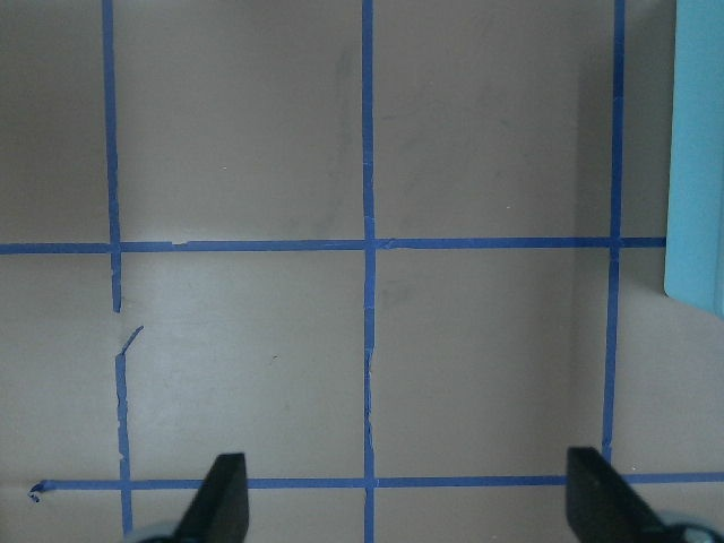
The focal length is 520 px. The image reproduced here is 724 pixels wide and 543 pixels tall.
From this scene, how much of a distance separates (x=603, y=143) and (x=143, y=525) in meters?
0.60

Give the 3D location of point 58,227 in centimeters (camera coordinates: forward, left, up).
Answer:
(50.5, 30.1, 3.9)

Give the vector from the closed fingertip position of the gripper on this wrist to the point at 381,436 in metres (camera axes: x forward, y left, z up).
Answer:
(0.367, -0.002, -0.109)

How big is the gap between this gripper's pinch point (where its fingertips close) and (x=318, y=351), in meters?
0.36

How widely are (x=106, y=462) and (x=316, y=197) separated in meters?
0.34

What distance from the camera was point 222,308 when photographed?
51.4 centimetres

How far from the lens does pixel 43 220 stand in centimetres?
50.4

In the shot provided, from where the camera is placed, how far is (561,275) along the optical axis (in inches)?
20.22

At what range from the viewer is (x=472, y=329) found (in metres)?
0.52

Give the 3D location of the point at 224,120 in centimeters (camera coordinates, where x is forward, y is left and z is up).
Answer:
(49.7, 13.7, 14.0)

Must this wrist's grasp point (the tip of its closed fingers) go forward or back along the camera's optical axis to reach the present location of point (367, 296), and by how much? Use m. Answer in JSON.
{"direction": "forward", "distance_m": 0.354}

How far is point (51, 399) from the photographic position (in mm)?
521

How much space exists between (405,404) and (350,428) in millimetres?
61

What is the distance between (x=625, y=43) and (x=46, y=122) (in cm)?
55.4

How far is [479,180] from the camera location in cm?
50.5

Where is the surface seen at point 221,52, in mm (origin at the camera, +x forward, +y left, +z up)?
(491, 139, 203)

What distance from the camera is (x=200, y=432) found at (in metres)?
0.53

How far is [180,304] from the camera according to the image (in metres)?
0.51

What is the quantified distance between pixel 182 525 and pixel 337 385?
0.41 m

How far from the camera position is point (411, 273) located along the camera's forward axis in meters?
0.51

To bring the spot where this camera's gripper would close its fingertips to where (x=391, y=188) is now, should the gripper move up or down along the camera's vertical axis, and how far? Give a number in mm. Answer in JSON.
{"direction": "up", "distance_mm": 137}

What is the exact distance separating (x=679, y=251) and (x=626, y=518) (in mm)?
444
